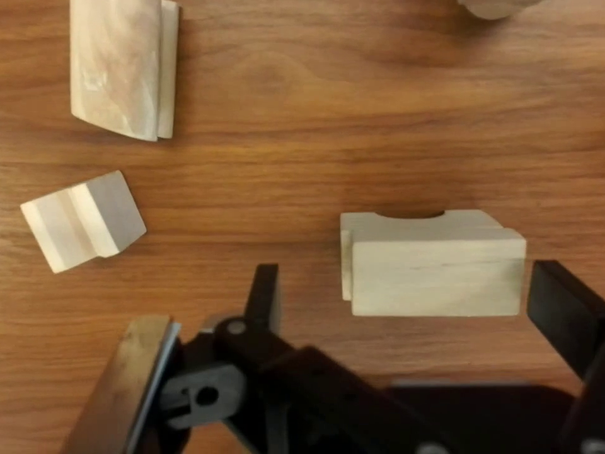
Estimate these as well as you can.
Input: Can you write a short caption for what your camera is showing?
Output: A black gripper hovers over a tabletop with several pale blocks scattered on it.
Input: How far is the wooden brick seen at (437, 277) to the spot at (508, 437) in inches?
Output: Approx. 3.4 in
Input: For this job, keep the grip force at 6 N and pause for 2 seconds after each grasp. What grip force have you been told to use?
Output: 6 N
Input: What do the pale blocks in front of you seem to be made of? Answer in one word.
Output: Wood
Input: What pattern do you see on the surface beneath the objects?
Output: Streaky brown wood grain
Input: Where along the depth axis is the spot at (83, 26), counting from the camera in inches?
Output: Approx. 6.8 in
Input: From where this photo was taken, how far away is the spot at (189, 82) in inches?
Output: Approx. 7.9 in
